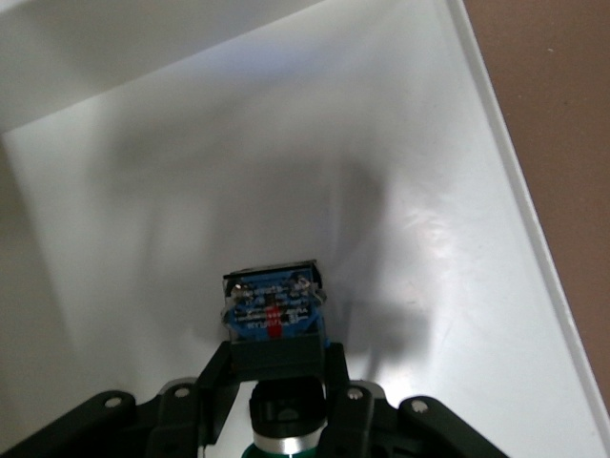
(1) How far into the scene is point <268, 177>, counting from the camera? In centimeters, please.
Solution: 16.3
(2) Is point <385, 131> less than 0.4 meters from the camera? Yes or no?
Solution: Yes
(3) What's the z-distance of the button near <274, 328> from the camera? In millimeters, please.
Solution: 131
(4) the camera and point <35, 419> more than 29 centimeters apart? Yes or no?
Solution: No
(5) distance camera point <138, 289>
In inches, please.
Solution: 6.5
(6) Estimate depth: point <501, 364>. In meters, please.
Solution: 0.162
